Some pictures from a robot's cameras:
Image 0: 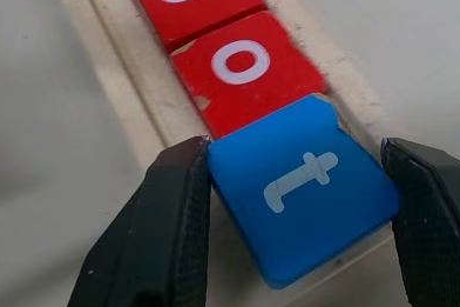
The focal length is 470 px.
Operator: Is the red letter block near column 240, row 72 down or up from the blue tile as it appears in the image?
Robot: Up.
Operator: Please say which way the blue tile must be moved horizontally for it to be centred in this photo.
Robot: Left.
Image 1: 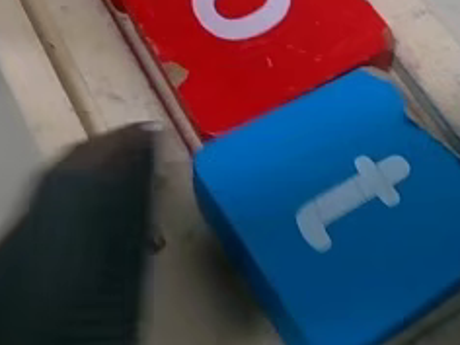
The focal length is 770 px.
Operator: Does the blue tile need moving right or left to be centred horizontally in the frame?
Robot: Left.
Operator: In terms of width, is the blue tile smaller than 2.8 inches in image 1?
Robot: Yep.
